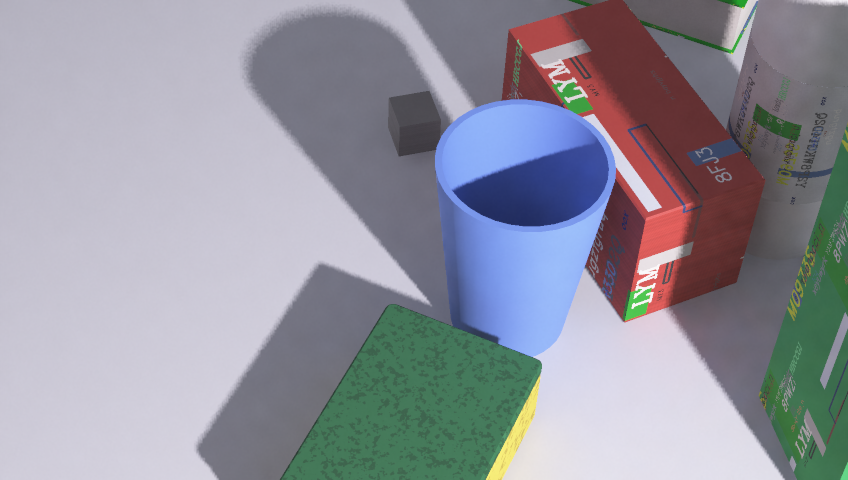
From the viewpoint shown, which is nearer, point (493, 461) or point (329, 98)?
point (493, 461)

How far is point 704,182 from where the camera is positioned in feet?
2.385

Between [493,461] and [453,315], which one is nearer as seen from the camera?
[493,461]

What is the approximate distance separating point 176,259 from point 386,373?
0.463 feet

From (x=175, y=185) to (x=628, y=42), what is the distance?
0.230m

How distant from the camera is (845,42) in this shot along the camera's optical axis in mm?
690

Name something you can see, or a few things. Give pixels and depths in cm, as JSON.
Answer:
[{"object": "cup", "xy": [519, 187], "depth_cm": 74.6}]

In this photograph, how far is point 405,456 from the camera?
670mm

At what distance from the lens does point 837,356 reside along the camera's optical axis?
2.142 feet

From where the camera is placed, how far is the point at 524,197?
749 millimetres

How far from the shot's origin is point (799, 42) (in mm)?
696

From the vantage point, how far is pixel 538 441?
0.723m

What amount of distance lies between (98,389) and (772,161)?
0.318 m

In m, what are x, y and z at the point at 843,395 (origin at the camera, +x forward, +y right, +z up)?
(0.653, 0.165, -0.061)

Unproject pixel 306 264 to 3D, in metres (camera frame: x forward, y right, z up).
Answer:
(0.784, -0.056, -0.012)

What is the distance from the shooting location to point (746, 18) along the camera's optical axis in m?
0.902

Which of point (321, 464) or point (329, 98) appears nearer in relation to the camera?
point (321, 464)

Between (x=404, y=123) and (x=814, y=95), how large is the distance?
0.675ft
